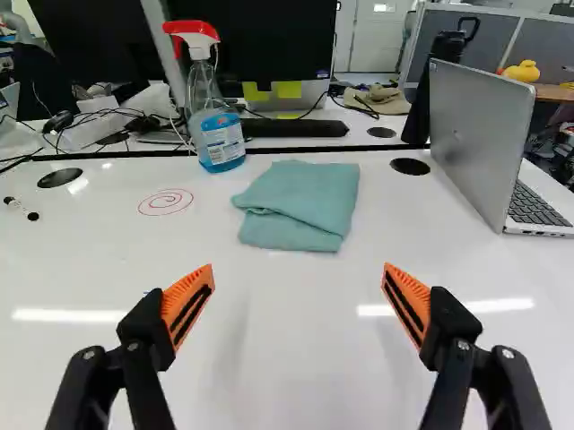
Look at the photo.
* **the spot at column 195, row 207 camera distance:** 0.388 m.
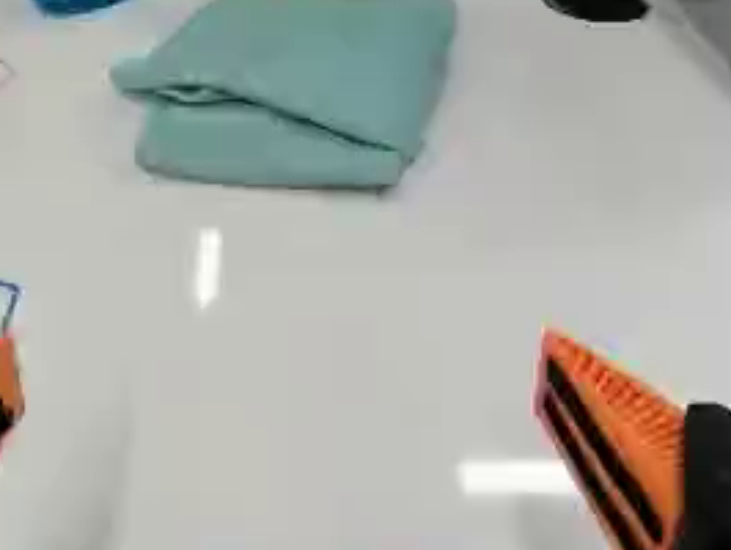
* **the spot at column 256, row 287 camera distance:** 0.297 m.
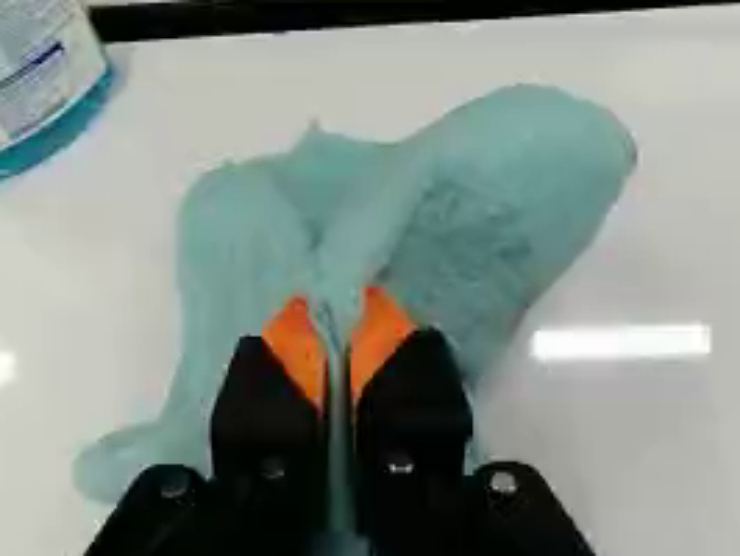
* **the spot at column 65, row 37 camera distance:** 0.286 m.
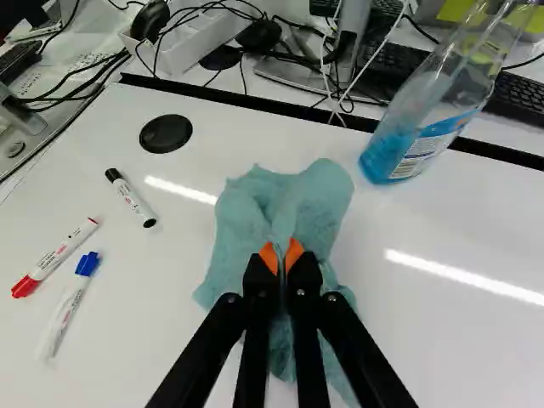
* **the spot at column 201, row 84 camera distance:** 0.380 m.
